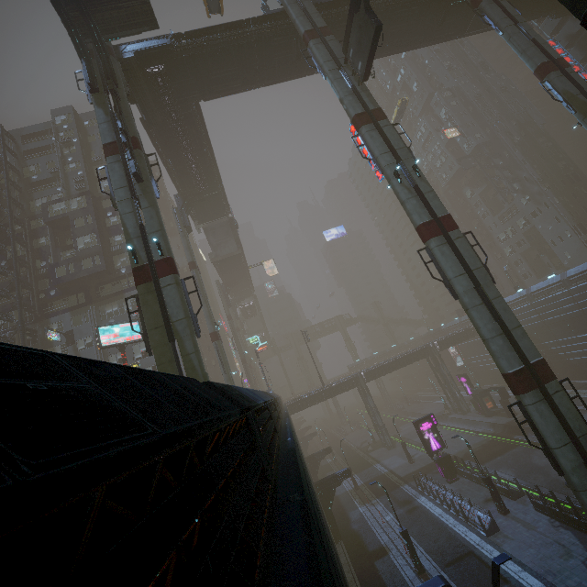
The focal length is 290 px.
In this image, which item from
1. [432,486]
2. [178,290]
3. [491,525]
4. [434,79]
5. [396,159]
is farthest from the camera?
[434,79]

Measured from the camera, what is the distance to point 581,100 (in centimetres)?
2081

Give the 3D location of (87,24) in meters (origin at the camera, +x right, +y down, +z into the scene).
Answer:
(-13.64, -17.83, 19.44)

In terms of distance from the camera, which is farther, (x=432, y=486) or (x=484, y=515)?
(x=432, y=486)

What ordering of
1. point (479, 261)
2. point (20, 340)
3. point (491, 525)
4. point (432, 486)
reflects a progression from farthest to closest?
1. point (20, 340)
2. point (432, 486)
3. point (491, 525)
4. point (479, 261)

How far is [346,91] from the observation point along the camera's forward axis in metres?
20.4

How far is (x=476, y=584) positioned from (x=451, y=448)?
83.6ft

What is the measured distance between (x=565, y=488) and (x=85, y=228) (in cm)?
5405

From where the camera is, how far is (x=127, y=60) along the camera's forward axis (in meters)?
22.7

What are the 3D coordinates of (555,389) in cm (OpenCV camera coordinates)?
(1271, 465, 1425)

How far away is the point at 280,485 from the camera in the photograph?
5.15 meters

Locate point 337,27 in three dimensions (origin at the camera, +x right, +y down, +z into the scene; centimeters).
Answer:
(398, -2433, 2680)

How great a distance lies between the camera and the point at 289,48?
26891 mm

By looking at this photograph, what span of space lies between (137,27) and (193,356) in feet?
79.0

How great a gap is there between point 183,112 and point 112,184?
15.8 meters

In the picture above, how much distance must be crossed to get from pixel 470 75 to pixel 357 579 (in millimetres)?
84474

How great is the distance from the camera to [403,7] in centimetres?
2744

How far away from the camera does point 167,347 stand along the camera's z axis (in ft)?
47.2

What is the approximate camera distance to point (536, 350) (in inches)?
584

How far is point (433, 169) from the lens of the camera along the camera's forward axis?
68.7 m

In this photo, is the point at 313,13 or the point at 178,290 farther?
the point at 313,13

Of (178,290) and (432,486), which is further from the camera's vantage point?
(432,486)

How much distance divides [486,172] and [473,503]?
57.2 meters
